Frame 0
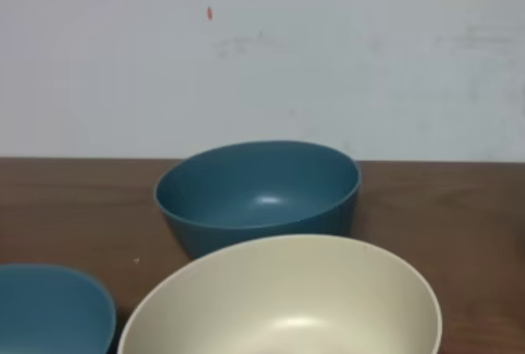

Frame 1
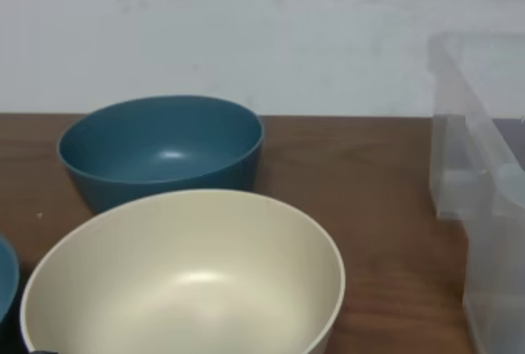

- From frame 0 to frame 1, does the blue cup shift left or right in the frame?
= left
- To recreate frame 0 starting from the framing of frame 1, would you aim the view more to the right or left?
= left
